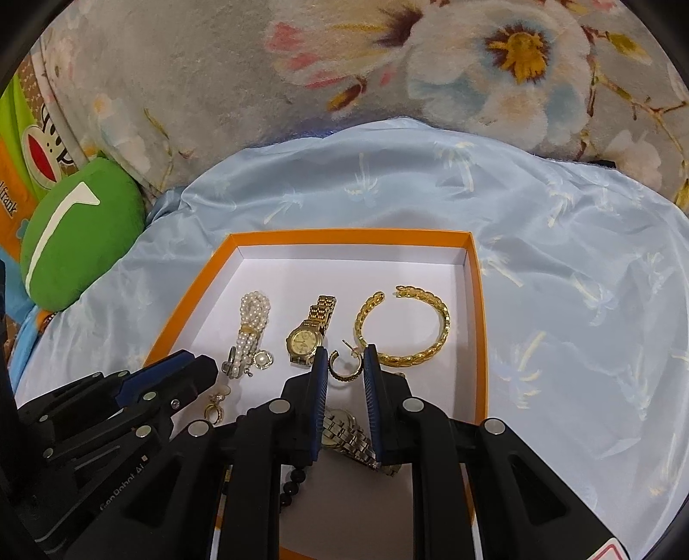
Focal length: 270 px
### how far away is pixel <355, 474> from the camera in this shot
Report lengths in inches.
4.4 inches

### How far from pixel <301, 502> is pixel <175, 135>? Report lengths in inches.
17.8 inches

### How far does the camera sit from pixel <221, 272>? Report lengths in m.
0.217 meters

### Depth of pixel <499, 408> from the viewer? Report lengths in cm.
11.8 centimeters

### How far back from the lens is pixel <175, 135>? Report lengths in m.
0.289 meters

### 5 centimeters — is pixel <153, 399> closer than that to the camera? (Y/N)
N

